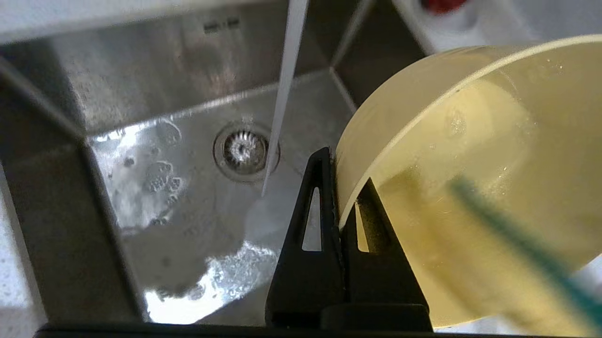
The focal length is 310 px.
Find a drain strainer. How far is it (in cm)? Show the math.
Pixel: (241, 146)
Edges: (237, 181), (243, 122)
Size in the image = √((243 − 237)² + (181 − 122)²) = 59 px
Real size ≈ 11.1 cm
Distance from the camera = focal length × real size / size in the image = 310 × 11.1 / 59 = 58.3 cm
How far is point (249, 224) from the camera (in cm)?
51.0
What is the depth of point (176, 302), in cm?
45.5
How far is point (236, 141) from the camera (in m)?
0.548
